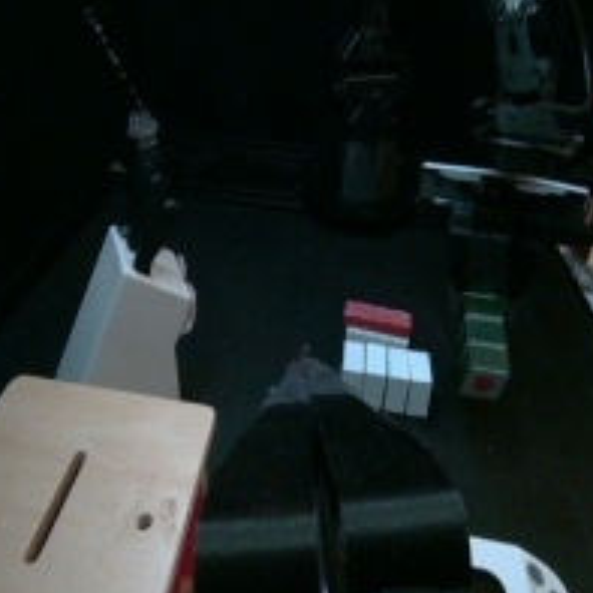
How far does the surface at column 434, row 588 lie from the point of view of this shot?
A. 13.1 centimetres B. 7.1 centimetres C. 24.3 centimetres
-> B
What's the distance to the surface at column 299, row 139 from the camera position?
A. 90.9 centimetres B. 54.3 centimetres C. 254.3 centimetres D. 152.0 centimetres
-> A
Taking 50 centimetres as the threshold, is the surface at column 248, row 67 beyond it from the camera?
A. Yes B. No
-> A
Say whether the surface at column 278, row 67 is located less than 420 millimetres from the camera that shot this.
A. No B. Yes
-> A
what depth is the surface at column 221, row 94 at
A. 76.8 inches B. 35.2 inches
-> B
